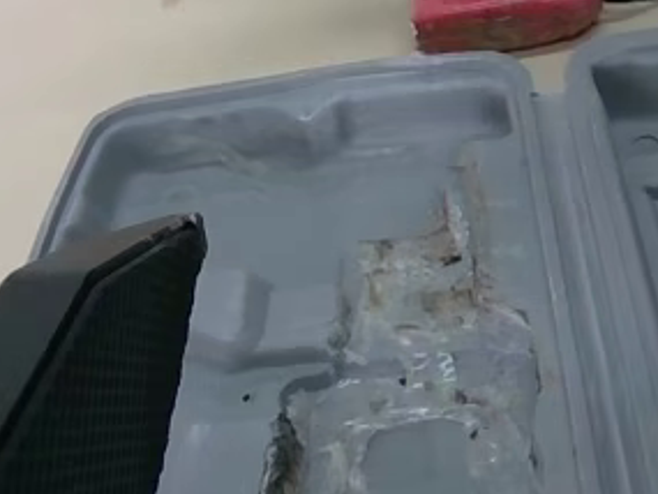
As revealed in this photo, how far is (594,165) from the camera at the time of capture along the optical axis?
19.6 cm

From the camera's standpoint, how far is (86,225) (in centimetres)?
23.5

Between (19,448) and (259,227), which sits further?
(259,227)

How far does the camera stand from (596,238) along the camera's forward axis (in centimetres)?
18.4

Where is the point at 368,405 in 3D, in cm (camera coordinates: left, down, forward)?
(-0.8, 3.3, 19.4)

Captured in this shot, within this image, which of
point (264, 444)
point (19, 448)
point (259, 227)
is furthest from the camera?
point (259, 227)

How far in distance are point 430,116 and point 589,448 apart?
10.9 centimetres

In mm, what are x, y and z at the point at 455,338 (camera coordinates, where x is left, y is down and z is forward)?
(-27, 20, 198)

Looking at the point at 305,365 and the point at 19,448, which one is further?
the point at 305,365

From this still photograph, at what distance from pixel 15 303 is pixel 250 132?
0.175 m

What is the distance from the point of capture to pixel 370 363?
200mm

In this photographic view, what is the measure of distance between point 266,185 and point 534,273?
87 millimetres

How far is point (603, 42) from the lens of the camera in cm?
22.3

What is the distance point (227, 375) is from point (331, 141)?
0.233 ft

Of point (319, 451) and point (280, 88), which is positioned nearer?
point (319, 451)

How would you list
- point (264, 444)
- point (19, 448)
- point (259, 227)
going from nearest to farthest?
point (19, 448)
point (264, 444)
point (259, 227)

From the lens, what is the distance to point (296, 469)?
0.596 feet

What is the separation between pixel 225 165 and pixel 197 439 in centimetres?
9.0

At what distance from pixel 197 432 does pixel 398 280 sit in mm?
57

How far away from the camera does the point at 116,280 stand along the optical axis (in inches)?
3.07

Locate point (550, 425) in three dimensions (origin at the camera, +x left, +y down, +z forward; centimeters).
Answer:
(-4.0, 3.2, 16.3)

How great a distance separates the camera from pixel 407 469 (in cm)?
18.1

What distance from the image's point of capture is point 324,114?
0.780 feet
